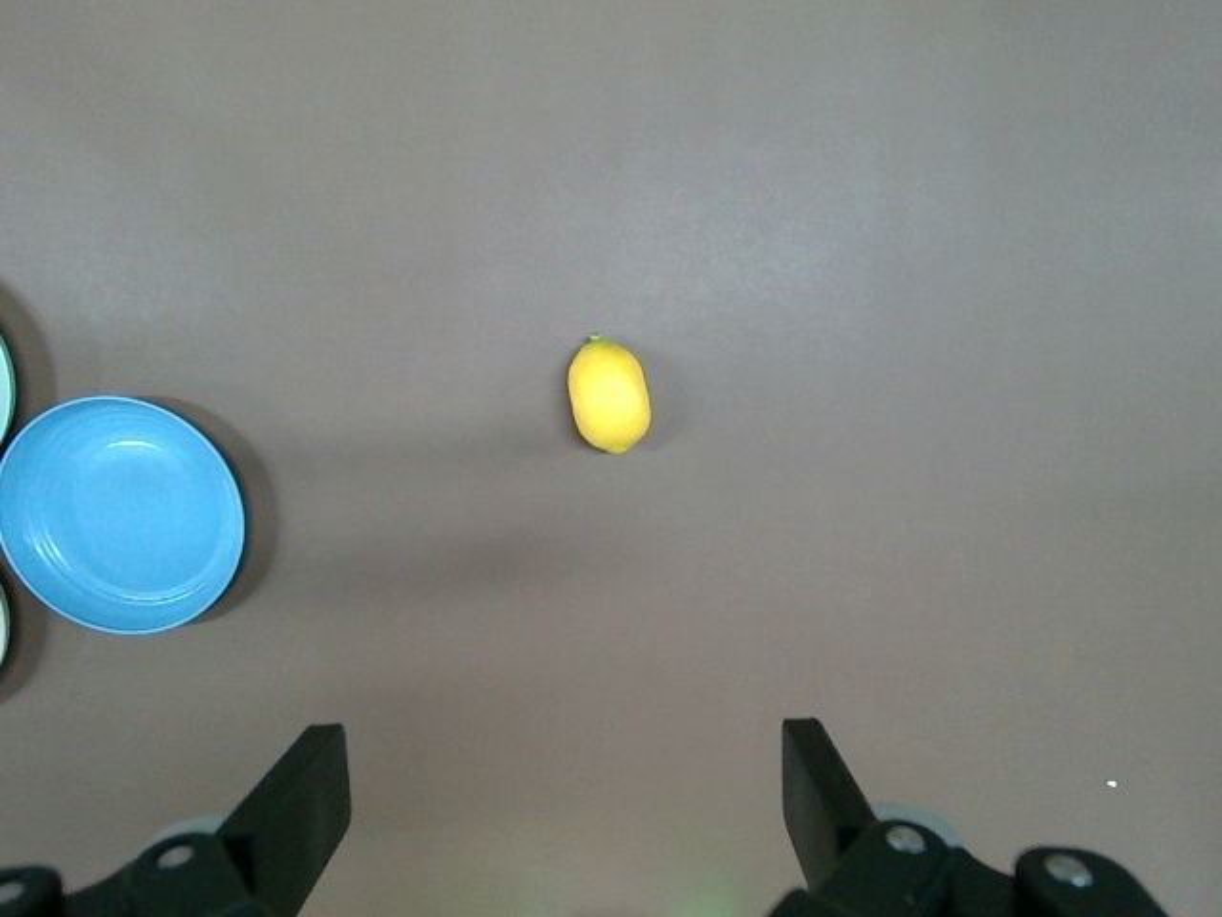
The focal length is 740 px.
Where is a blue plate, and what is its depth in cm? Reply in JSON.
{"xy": [121, 501], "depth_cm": 61.0}
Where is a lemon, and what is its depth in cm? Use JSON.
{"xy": [608, 392], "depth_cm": 55.1}
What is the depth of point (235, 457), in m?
0.61
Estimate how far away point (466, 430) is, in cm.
61.3
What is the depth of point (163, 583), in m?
0.62
